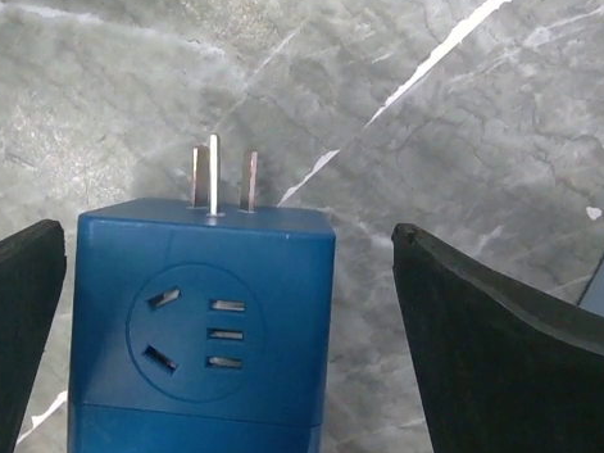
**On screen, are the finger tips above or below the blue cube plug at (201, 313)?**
above

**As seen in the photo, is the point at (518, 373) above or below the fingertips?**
below

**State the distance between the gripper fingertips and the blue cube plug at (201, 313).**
3.0 cm

